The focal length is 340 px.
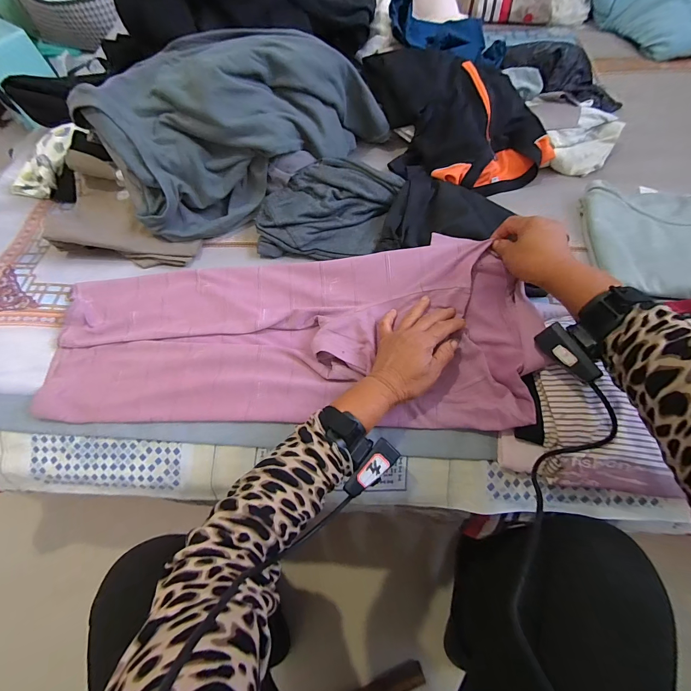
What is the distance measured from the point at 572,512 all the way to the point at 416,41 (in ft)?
3.108

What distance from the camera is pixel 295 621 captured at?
0.758 m

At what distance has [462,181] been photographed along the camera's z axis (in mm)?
591

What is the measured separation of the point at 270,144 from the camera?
0.527 metres

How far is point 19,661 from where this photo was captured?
1.128 m

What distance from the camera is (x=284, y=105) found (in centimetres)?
55.7

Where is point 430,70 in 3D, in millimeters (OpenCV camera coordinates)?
(153, -497, 606)

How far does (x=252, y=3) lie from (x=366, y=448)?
728 mm

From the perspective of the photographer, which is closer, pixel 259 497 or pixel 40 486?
pixel 259 497

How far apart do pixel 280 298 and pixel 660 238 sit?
594mm

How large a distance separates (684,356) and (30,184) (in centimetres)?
104.2

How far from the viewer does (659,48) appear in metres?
0.754

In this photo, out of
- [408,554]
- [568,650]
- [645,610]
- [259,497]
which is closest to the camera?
[259,497]

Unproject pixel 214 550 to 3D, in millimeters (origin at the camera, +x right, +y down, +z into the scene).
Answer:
(-102, 160, 262)

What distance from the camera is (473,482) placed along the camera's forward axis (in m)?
0.419

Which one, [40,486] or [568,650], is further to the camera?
[40,486]

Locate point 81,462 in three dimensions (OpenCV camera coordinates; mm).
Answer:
(-368, 162, 467)

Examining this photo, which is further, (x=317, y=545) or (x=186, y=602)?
(x=317, y=545)

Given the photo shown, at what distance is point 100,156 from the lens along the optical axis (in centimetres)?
58.9

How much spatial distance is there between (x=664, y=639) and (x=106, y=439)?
67.9 cm

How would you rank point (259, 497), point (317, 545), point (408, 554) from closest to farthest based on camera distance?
point (259, 497) → point (408, 554) → point (317, 545)

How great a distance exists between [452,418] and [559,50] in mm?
750

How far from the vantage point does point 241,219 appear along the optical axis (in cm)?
59.3
